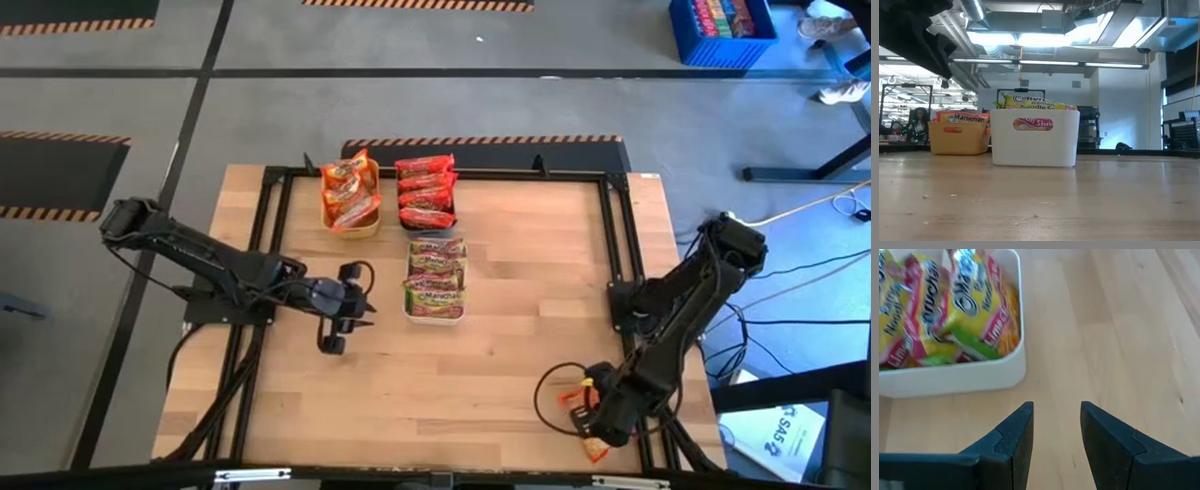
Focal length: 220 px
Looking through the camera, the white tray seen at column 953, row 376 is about 8 inches away.
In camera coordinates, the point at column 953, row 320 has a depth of 6 inches.
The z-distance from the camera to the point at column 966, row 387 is 9 inches.
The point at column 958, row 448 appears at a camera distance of 9 inches.
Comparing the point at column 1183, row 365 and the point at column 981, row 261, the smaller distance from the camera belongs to the point at column 981, row 261.
